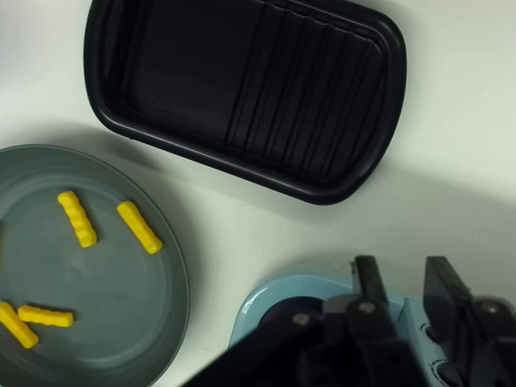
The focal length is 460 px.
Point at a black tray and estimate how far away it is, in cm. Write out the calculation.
Location: (251, 84)
Edge pixels: (91, 102), (402, 102)
Size in pixels = 402 − 91 = 311 px
True size ≈ 25.5 cm
Depth = focal length × true size / size in pixels = 460 × 25.5 / 311 = 37.7 cm
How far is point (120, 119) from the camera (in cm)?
38.6
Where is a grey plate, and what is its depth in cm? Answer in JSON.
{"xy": [94, 363], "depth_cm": 45.9}
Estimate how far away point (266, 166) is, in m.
0.388
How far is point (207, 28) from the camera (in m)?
0.387
